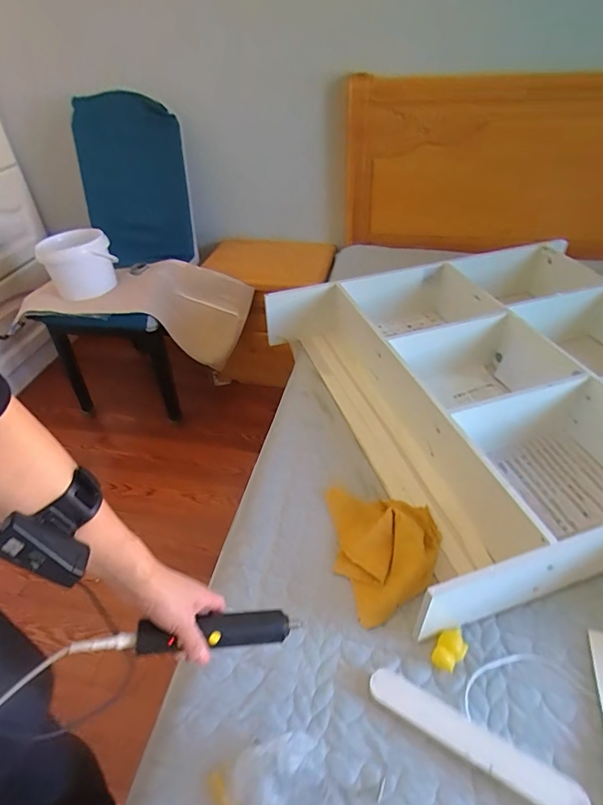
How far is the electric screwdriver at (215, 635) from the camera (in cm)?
49.5
